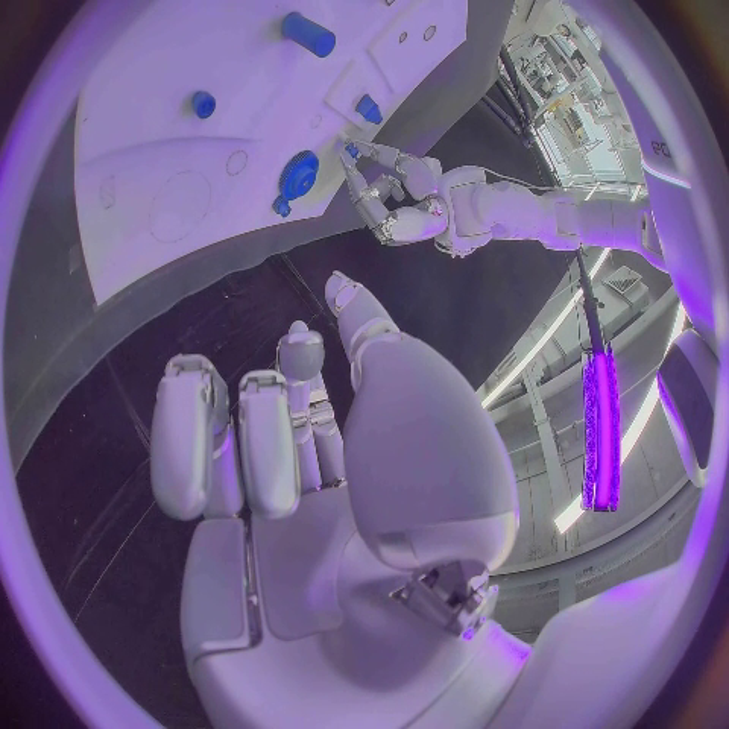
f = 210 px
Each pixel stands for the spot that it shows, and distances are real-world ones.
<question>Can you measure point column 199, row 268 to point column 202, row 213?</question>
<answer>about 62 mm</answer>
<question>Please report the distance between the lens and point column 202, row 213.</question>
<answer>about 146 mm</answer>
<question>camera to point column 509, row 429 distance pls</question>
<answer>about 2474 mm</answer>
<question>State how much farther from the camera point column 272, row 309 is than point column 199, row 268.</question>
<answer>about 703 mm</answer>
